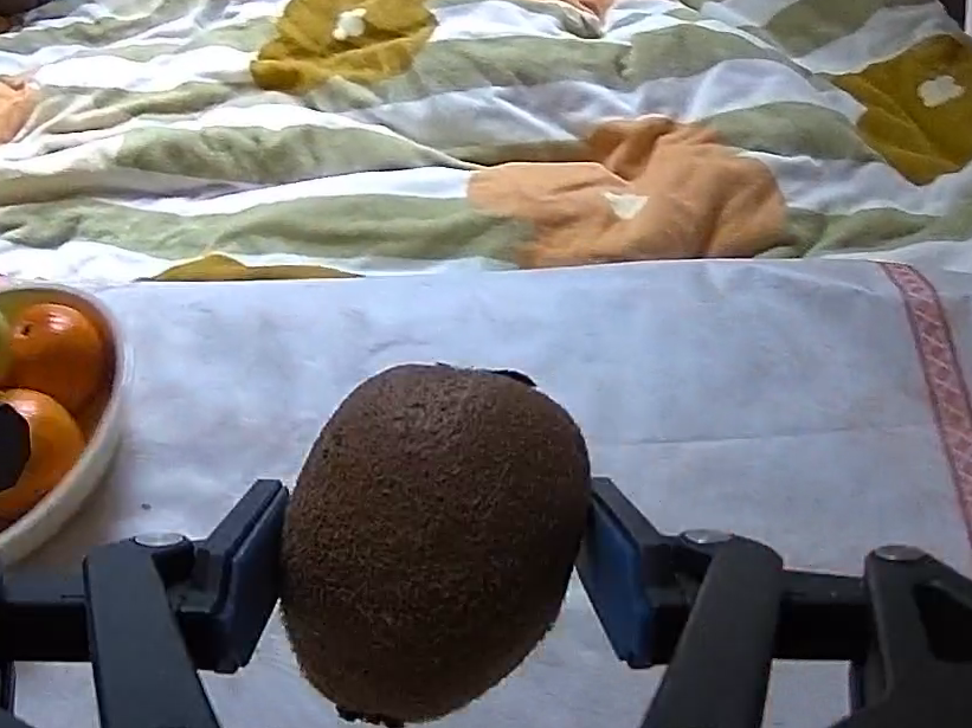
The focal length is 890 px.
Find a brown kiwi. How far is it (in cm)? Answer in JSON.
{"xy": [432, 545], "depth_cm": 11.1}
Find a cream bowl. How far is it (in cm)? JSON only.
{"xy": [101, 444], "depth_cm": 36.5}
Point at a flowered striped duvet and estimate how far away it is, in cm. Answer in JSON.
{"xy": [355, 118], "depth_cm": 95.6}
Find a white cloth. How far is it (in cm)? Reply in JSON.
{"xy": [710, 367], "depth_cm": 38.2}
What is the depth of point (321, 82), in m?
1.008
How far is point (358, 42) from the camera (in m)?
1.039
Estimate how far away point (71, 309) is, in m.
0.428
